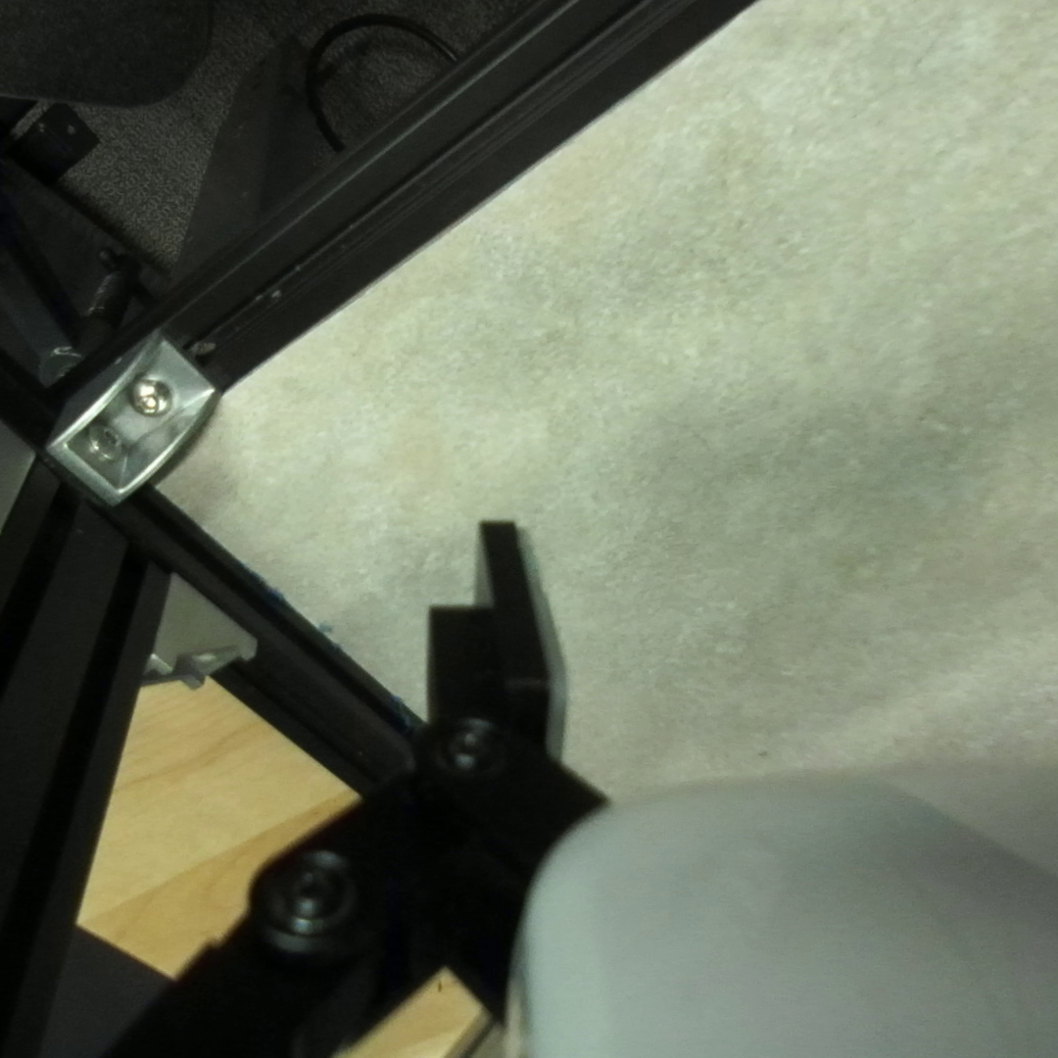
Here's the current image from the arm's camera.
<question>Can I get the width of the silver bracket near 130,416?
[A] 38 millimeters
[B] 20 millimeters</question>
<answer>B</answer>
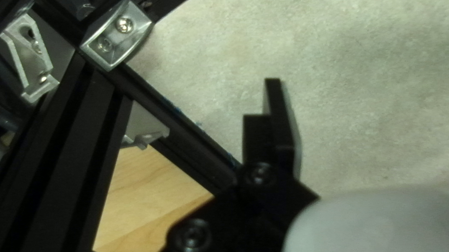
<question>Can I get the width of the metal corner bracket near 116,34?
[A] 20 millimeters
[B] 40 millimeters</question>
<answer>A</answer>
